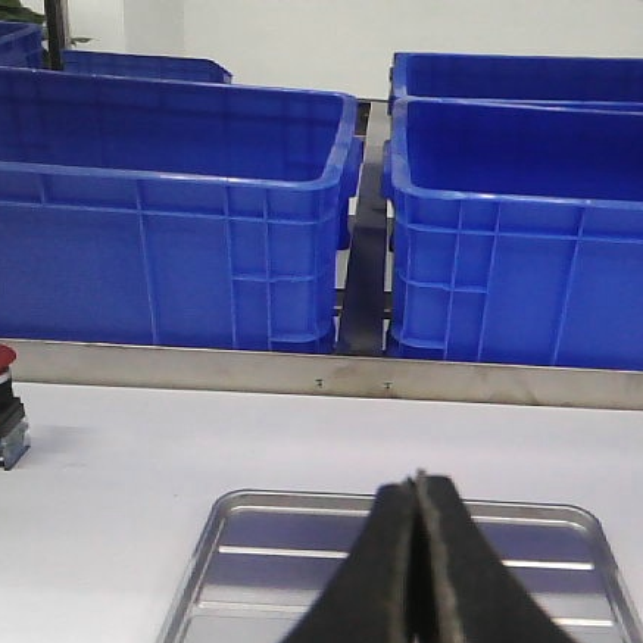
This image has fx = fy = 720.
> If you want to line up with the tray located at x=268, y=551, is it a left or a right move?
left
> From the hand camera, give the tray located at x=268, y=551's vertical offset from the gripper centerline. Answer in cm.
down: 18.4 centimeters
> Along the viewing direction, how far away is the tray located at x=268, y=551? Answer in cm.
40.7 centimeters
